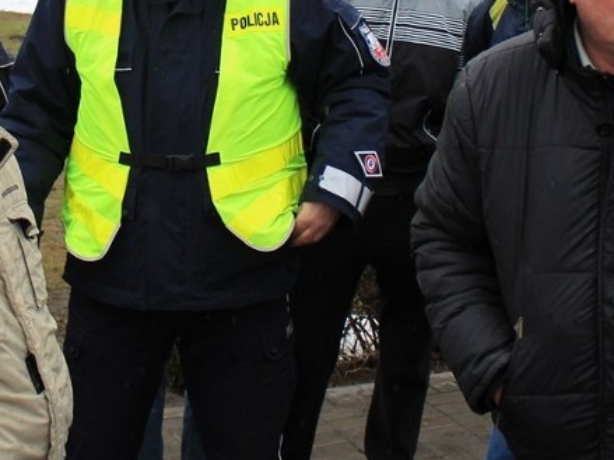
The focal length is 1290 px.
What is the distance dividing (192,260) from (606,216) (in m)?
1.15

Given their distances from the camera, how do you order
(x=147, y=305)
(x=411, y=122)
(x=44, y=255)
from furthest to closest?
(x=44, y=255), (x=411, y=122), (x=147, y=305)

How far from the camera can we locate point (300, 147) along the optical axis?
3.50 m

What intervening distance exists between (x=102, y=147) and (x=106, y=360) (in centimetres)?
56

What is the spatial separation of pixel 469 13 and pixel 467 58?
0.52 ft

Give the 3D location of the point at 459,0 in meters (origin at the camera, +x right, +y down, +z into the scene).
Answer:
(0.49, -0.73, 4.11)

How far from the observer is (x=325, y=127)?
3.46 metres

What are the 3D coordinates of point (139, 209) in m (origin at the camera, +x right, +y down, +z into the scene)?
(-0.43, -0.05, 3.27)

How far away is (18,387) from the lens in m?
2.61

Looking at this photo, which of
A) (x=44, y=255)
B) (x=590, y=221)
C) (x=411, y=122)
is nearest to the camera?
(x=590, y=221)

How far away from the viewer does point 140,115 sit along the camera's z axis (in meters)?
3.29

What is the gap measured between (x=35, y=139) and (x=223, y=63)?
0.57 metres

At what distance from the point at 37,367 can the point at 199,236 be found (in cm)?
72

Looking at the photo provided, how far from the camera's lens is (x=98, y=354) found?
339 centimetres

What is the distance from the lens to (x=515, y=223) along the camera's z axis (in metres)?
2.62

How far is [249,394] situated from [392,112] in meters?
1.09

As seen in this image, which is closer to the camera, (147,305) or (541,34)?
(541,34)

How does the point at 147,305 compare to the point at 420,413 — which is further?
the point at 420,413

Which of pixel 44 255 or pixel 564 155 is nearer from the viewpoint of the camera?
pixel 564 155

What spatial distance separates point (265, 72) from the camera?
130 inches

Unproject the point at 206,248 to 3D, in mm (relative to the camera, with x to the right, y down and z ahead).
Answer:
(-256, 46, 3270)

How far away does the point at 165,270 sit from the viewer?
3264mm

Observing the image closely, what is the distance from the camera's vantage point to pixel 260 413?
3.45 meters
